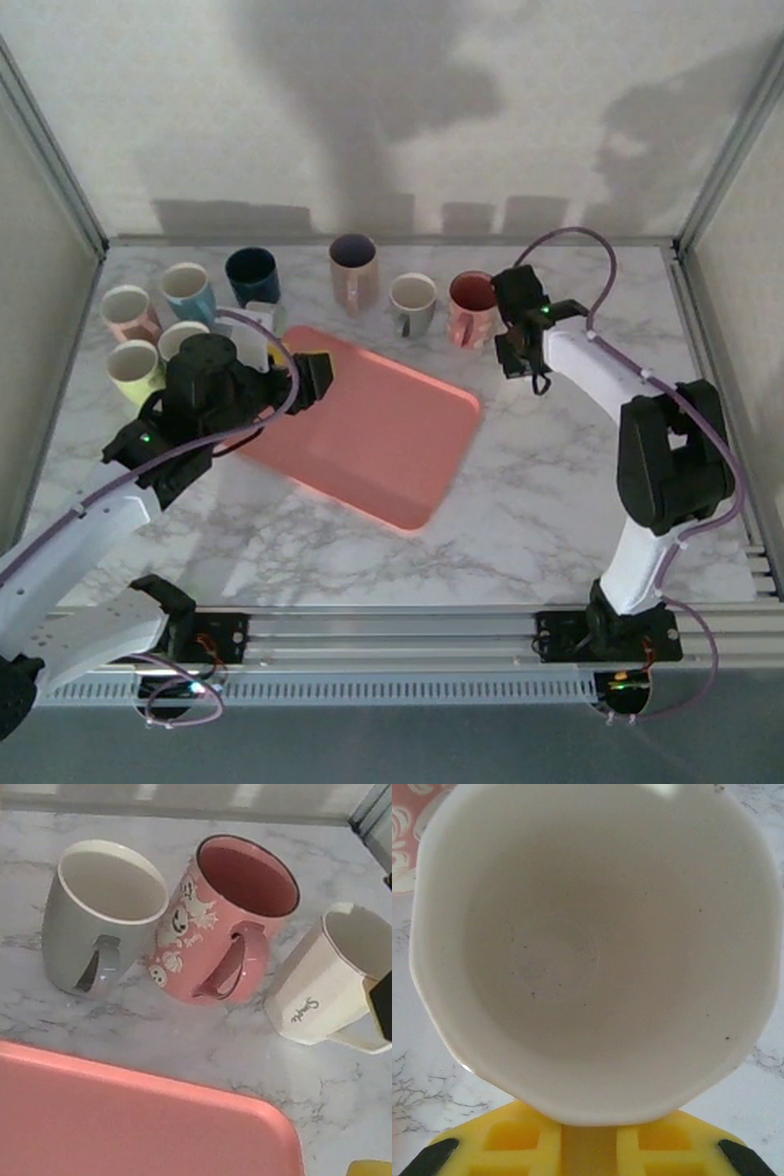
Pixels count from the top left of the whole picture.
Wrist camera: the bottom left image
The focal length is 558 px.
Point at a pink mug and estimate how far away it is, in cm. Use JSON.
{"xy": [225, 916], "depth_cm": 39.6}
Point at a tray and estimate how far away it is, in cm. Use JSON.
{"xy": [48, 1145], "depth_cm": 36.1}
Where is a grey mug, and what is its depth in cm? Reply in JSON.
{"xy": [97, 916], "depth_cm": 35.5}
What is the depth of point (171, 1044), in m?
0.449
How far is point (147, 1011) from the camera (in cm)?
46.0
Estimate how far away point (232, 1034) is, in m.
0.479
